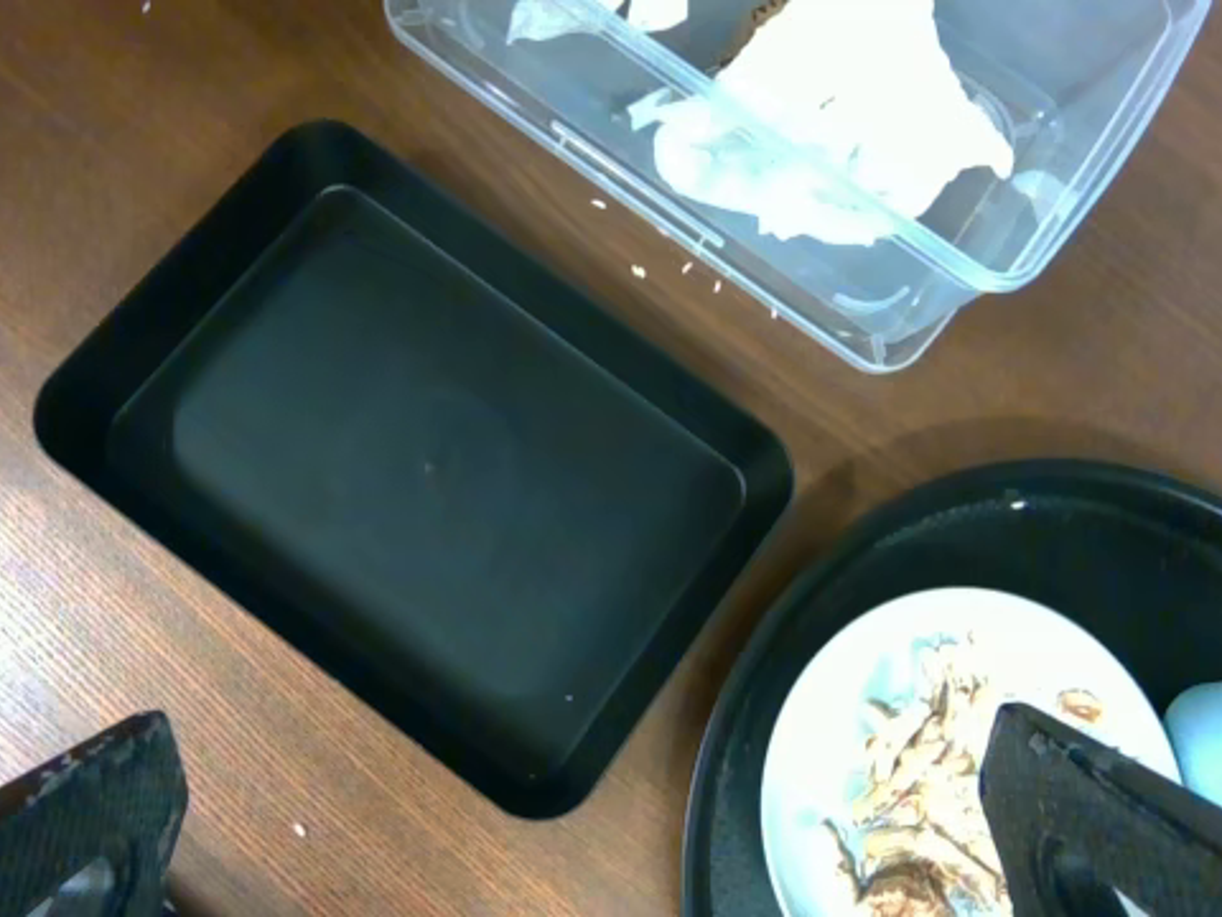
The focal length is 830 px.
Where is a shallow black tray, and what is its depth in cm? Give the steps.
Pixel: (472, 495)
Edge pixels: (162, 263), (681, 653)
Span in pixels = √((681 - 162)² + (653 - 263)²) = 649 px
Real span ≈ 27.8 cm
Distance = focal length × real span / span in pixels = 830 × 27.8 / 649 = 35.6 cm
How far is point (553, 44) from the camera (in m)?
0.38
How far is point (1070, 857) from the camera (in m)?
0.08
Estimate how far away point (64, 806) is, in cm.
7.4
